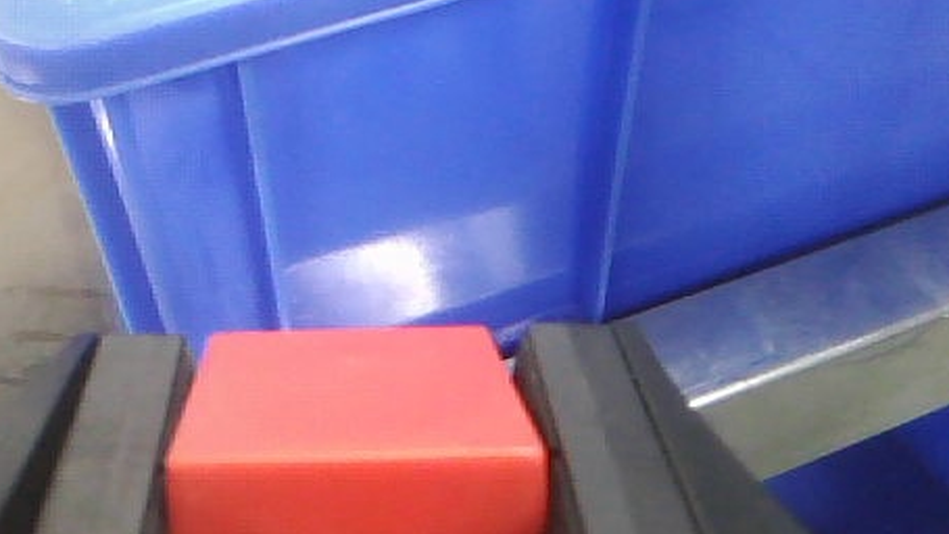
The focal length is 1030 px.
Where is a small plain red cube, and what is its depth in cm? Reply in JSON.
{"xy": [359, 470], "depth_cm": 8.8}
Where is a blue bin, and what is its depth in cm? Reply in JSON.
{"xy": [507, 5], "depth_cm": 24.3}
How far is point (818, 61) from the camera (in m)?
0.297
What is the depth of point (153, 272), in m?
0.262
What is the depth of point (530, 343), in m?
0.106
